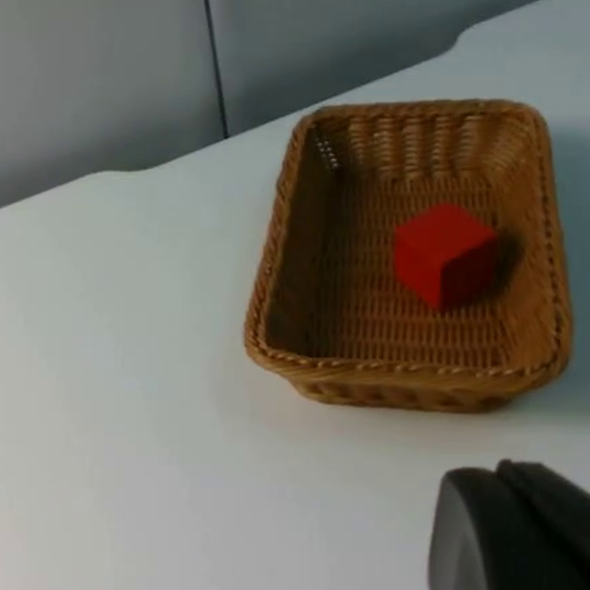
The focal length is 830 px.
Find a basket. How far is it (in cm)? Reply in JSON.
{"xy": [290, 203], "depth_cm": 64.1}
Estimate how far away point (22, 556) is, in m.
0.529
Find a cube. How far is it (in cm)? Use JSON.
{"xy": [441, 253], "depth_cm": 57.9}
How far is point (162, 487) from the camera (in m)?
0.548
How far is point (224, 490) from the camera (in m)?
0.538
